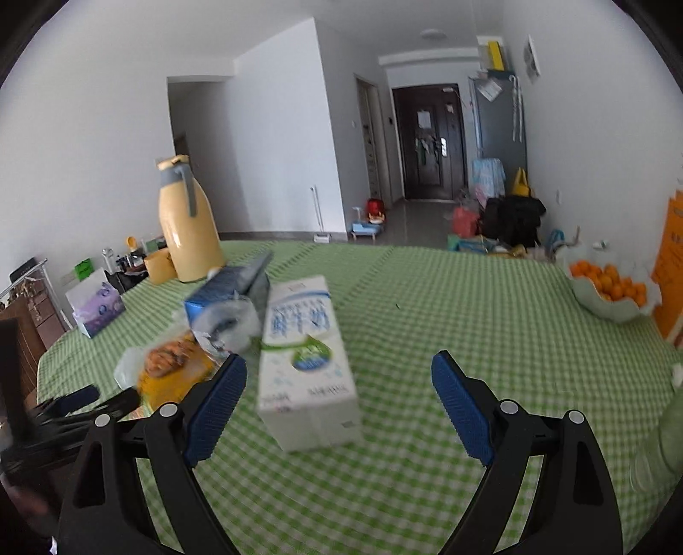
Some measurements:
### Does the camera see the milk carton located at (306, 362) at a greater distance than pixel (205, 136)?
no

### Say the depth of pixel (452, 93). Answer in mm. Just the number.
3320

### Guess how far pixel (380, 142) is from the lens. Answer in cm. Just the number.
365

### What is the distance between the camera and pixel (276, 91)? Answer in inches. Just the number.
97

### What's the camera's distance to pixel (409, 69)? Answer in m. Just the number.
3.38

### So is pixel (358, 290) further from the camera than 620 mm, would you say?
no

